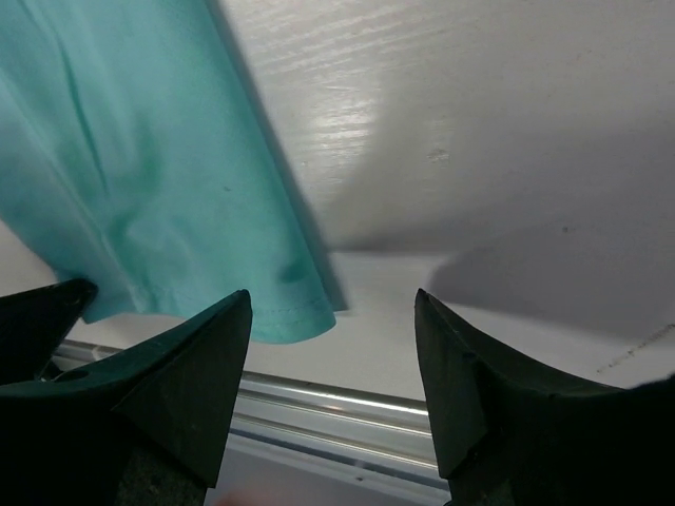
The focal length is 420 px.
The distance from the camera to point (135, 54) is 14 cm.
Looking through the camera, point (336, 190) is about 14 cm away.
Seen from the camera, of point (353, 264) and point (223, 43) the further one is point (353, 264).
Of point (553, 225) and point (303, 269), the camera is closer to point (553, 225).
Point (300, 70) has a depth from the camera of 12 cm.
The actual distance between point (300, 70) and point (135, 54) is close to 7 cm.
